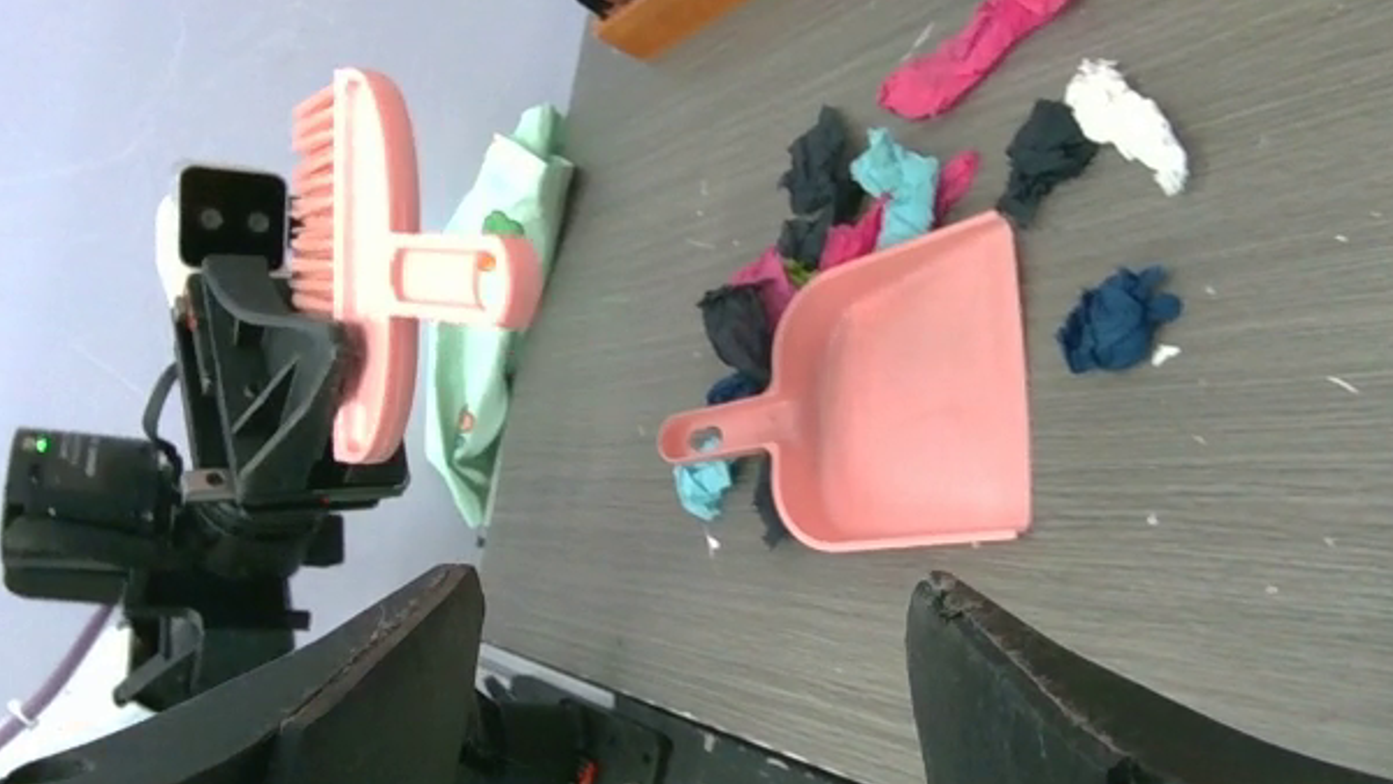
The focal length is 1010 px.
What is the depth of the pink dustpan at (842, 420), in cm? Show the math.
Physical size: about 13.7 cm
Endpoints: (832, 269), (852, 549)
Apparent size = sqrt((852 - 832)^2 + (549 - 269)^2) = 281 px
Depth = focal length * physical size / apparent size = 1010 * 13.7 / 281 = 49.2 cm
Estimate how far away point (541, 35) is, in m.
0.94
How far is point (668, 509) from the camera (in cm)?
62.3
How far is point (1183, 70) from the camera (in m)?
0.39
